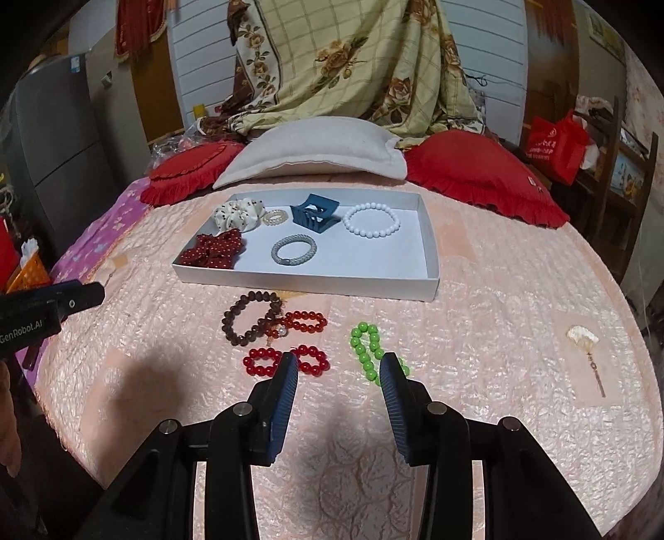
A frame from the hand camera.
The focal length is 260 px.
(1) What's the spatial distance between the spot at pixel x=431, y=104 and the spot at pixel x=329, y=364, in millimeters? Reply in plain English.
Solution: The real-world distance between the spot at pixel x=431, y=104 and the spot at pixel x=329, y=364 is approximately 1027 mm.
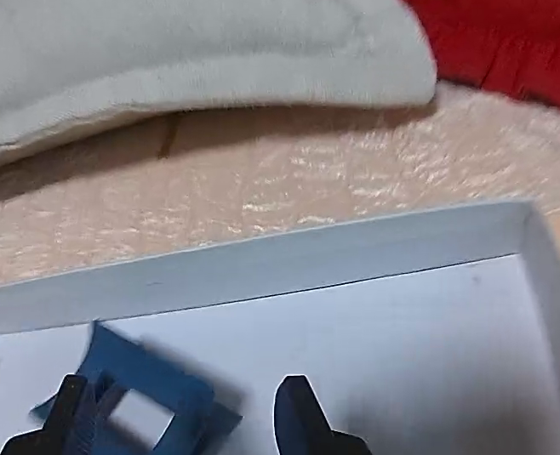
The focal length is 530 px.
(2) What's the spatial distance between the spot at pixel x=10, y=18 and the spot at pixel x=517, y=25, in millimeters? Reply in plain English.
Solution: The real-world distance between the spot at pixel x=10, y=18 and the spot at pixel x=517, y=25 is approximately 305 mm.
